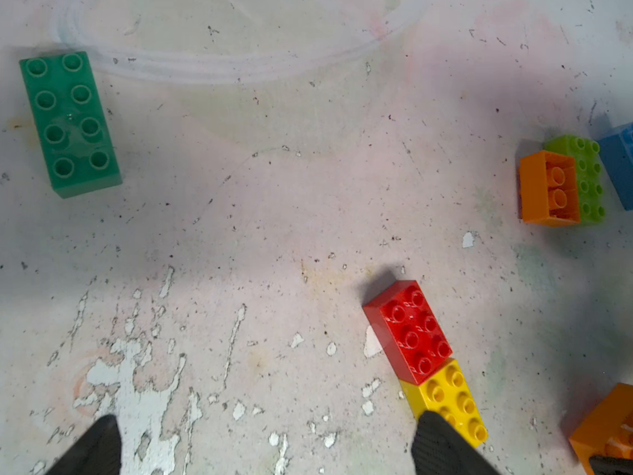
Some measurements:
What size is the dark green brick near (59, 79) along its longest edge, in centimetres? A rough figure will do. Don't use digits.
seven centimetres
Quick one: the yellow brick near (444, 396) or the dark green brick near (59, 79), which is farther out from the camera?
the yellow brick
